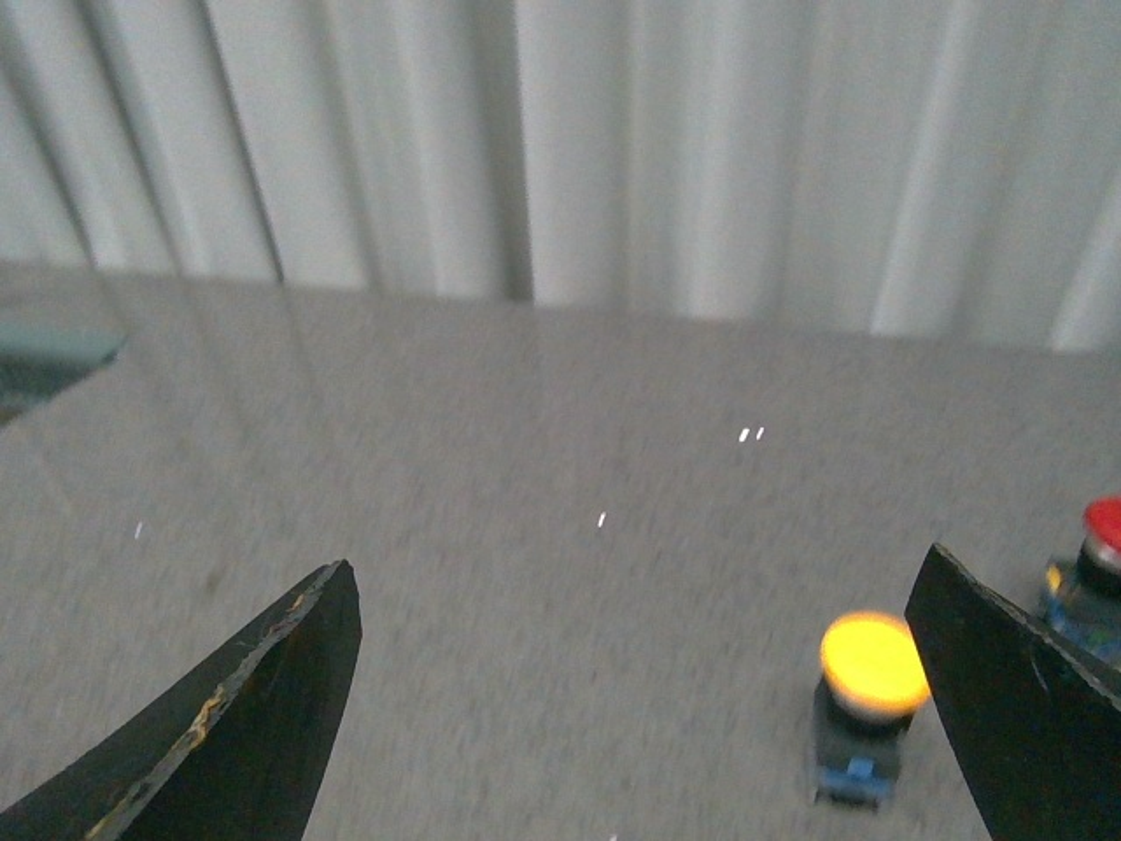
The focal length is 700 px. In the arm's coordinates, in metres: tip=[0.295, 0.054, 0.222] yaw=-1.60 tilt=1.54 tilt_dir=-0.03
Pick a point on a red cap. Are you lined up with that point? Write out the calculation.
Red cap: pixel (1104, 528)
Where the gripper would land, going straight down: below the picture
Gap right in the picture ~ 0.202 m
Gap up in the picture ~ 0.136 m
Picture right, in the arm's axes = (cos(yaw), sin(yaw)) = (cos(-1.60), sin(-1.60)) = (-0.029, -1.000)
Picture up, in the arm's axes = (-sin(yaw), cos(yaw)) = (1.000, -0.029)
Move = gap right * picture right + gap up * picture up = 0.202 * (-0.029, -1.000) + 0.136 * (1.000, -0.029) = (0.130, -0.206) m
Goal = tip + move = (0.295, 0.054) + (0.130, -0.206) = (0.425, -0.152) m
Distance to move = sqrt(0.130**2 + (-0.206)**2) = 0.244 m
Lined up (within 0.02 m)? 0.244 >= 0.02, so no
